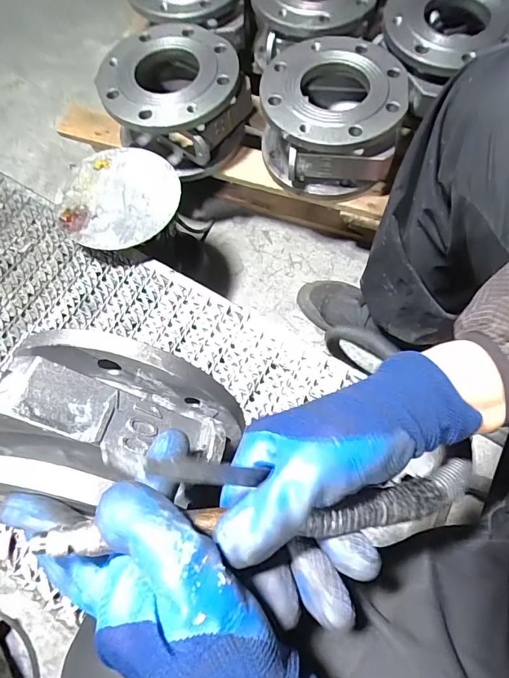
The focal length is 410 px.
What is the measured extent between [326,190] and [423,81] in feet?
0.717

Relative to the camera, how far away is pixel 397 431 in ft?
0.718

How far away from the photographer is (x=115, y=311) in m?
0.546

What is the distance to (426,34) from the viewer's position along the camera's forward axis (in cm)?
64.0

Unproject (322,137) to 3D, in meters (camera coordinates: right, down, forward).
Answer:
(0.093, -0.276, 0.567)

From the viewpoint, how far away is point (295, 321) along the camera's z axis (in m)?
0.751

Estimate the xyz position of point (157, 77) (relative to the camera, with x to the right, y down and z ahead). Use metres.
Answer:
(-0.175, -0.472, 0.749)

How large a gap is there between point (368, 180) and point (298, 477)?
22.39 inches

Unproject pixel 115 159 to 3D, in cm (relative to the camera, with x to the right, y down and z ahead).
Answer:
(-19.3, -25.0, 57.7)

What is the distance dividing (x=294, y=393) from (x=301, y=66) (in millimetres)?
489

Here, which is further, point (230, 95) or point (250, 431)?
point (230, 95)

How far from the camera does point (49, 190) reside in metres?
0.846

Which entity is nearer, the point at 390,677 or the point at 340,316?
the point at 390,677

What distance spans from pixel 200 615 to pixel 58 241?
0.548 metres

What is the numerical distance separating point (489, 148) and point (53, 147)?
2.859 feet

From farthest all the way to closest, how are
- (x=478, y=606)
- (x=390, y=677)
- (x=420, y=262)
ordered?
(x=420, y=262), (x=478, y=606), (x=390, y=677)

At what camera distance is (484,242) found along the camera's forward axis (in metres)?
0.359

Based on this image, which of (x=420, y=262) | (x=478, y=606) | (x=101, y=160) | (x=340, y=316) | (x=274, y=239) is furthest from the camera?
(x=274, y=239)

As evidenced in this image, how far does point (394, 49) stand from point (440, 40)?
6.7 centimetres

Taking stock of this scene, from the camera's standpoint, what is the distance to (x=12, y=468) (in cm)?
24.1

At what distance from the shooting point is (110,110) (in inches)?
23.77

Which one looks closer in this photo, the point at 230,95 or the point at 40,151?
the point at 230,95

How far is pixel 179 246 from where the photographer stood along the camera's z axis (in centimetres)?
70.5
